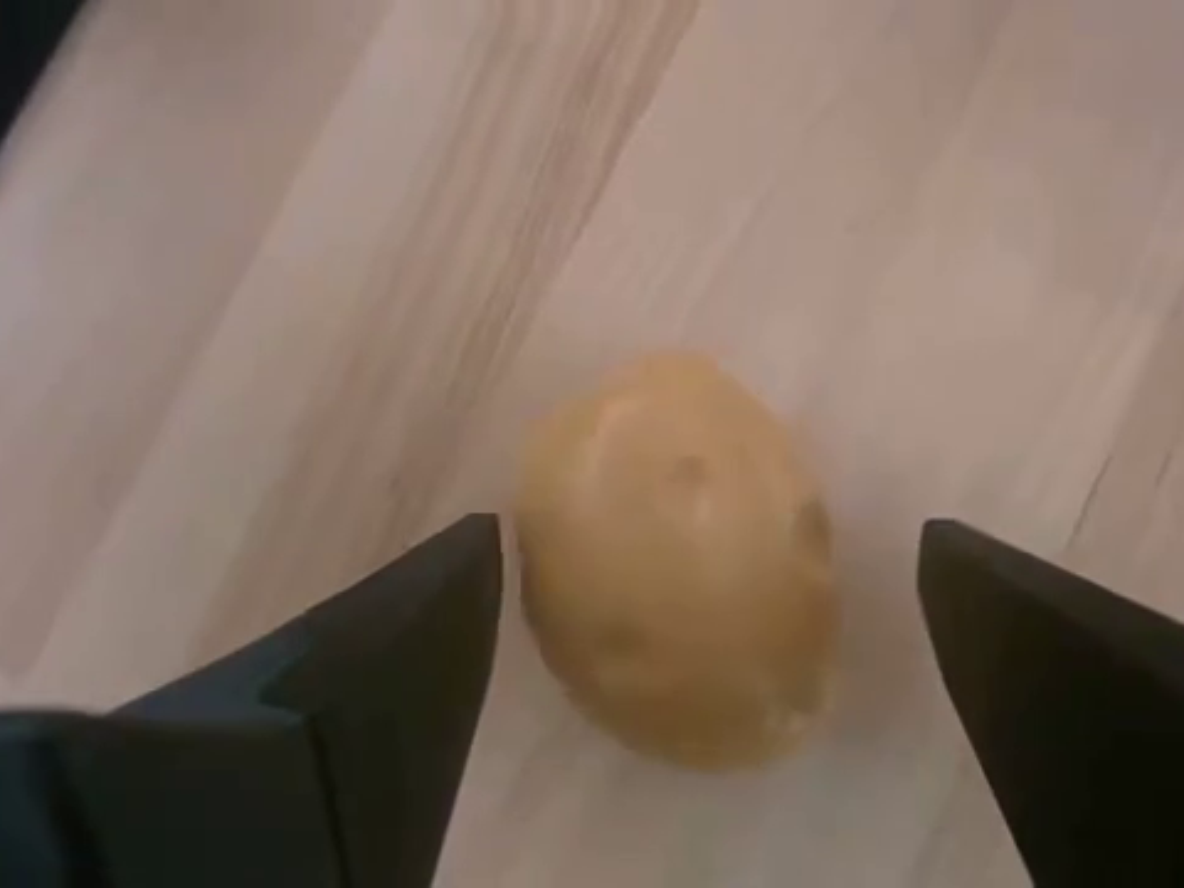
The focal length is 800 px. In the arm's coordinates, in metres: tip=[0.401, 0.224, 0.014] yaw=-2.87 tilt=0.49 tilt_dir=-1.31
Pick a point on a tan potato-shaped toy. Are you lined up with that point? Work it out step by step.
Tan potato-shaped toy: at (674, 529)
Where the gripper would land: (713, 573)
Gap right in the picture: about -0.006 m
Gap up in the picture: about 0.006 m
Picture right, in the arm's axes = (cos(yaw), sin(yaw)) = (cos(-2.87), sin(-2.87)) = (-0.963, -0.268)
Picture up, in the arm's axes = (-sin(yaw), cos(yaw)) = (0.268, -0.963)
Move = gap right * picture right + gap up * picture up = -0.006 * (-0.963, -0.268) + 0.006 * (0.268, -0.963) = (0.007, -0.004) m
New position = tip + move = (0.401, 0.224) + (0.007, -0.004) = (0.408, 0.220) m
Distance to move = sqrt(0.007^2 + (-0.004)^2) = 0.008 m
Lined up (within 0.02 m)? 0.008 < 0.02, so yes
